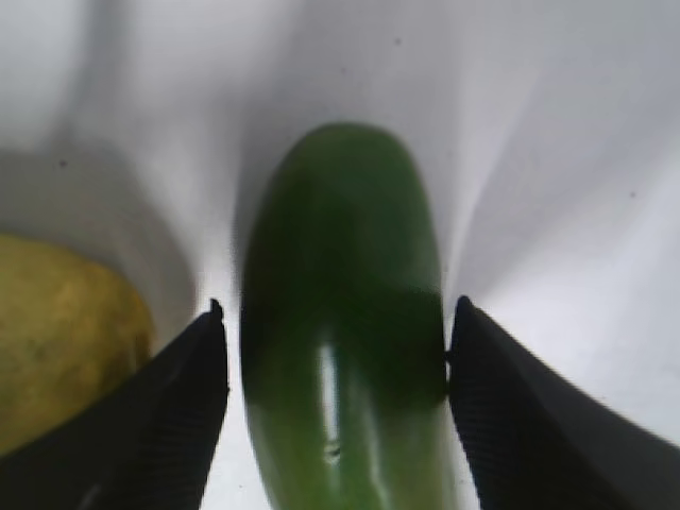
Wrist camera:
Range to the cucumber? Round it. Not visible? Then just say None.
0.11 m
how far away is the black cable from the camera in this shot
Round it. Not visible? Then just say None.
None
